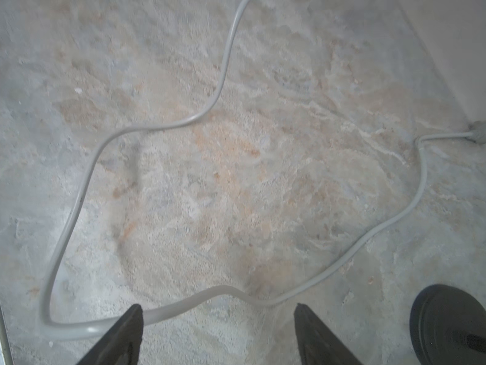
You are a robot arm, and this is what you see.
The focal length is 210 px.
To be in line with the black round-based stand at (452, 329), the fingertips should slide 28.9 centimetres right.
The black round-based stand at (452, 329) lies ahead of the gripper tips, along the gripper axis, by 9.8 centimetres.
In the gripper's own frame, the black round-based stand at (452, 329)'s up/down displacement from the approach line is 16.5 centimetres down.
